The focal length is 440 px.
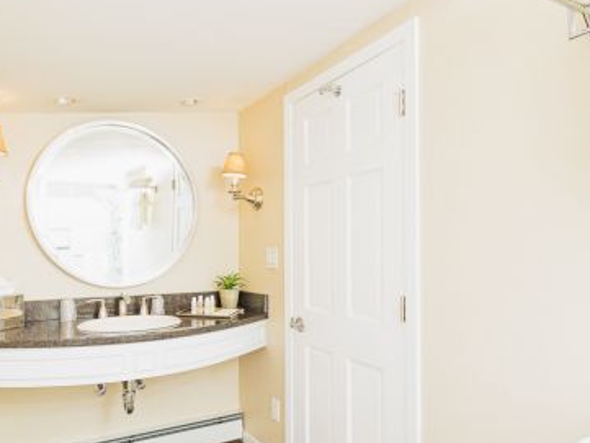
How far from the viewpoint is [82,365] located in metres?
1.88

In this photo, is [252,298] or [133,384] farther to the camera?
[252,298]

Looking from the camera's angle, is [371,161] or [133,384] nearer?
[371,161]

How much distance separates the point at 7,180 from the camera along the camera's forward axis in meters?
2.32

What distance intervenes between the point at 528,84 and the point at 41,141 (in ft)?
7.74

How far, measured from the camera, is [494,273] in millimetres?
1447

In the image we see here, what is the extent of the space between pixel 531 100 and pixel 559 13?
0.73 ft

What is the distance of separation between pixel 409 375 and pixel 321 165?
3.34 feet

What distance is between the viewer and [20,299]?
2.17m

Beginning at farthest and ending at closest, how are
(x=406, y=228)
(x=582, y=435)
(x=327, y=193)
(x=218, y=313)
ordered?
(x=218, y=313), (x=327, y=193), (x=406, y=228), (x=582, y=435)

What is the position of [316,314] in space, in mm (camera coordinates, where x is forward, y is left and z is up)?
(2178, -94, -463)

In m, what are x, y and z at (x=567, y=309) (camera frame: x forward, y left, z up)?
(1.27, -0.72, -0.24)

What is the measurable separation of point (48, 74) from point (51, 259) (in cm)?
100

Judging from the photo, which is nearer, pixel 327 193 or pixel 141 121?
pixel 327 193

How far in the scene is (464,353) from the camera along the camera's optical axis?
151 centimetres

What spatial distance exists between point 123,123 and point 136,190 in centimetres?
41

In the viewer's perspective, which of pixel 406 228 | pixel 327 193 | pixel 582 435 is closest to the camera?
pixel 582 435

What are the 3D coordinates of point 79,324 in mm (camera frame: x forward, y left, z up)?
(2235, 1166, -556)

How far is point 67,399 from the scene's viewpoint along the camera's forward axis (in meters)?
2.31

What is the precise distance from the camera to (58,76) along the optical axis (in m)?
2.02

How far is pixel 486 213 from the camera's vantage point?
1478 mm

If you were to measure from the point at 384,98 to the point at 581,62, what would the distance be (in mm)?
700

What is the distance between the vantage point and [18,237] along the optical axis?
7.59ft
